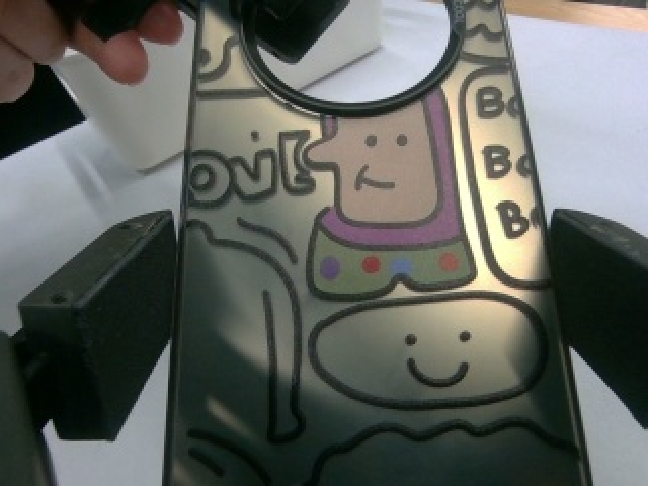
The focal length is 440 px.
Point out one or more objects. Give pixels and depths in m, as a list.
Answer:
- case (377, 304): 0.082 m

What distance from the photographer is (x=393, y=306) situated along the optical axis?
0.268 feet

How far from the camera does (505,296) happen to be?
0.264 ft

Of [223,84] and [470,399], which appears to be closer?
[470,399]

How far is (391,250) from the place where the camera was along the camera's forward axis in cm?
8.6

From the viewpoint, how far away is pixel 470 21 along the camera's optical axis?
11.0cm

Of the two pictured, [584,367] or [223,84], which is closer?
[223,84]

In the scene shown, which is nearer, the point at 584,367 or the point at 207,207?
the point at 207,207

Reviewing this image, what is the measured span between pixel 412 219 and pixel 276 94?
0.142 ft

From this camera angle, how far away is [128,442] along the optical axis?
18.3 cm

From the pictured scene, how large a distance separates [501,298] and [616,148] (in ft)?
0.763

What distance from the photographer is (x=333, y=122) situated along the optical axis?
97 mm

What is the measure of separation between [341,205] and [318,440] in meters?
0.044

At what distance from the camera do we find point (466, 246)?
8.5 centimetres

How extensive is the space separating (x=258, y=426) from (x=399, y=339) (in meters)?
0.029

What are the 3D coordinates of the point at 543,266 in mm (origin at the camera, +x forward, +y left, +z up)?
(82, -42, -4)

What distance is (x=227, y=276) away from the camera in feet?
0.281

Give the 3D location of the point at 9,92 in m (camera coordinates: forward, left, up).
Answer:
(0.167, 0.119, 0.057)
